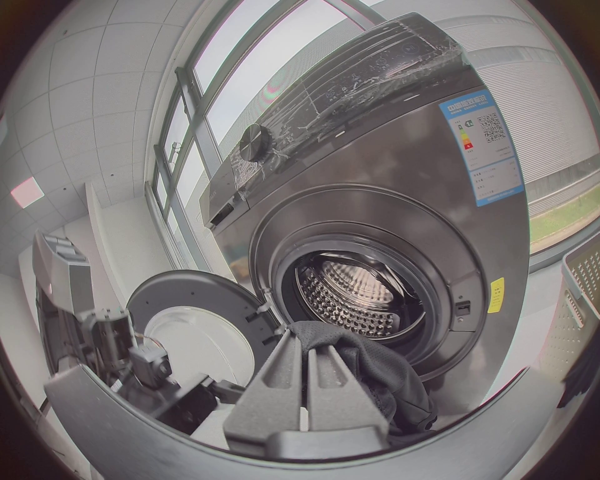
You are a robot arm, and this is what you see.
If you stretched a string from the point at x=274, y=266 straight to the point at x=222, y=328, how long would it be in cm?
Around 19.9 centimeters.
At which pixel can you see the drum, and how far away, in cm?
x=356, y=293, 55.2 centimeters
If I'm looking through this camera, how far away is the point at x=164, y=199 in cm?
269.7 centimeters or so.
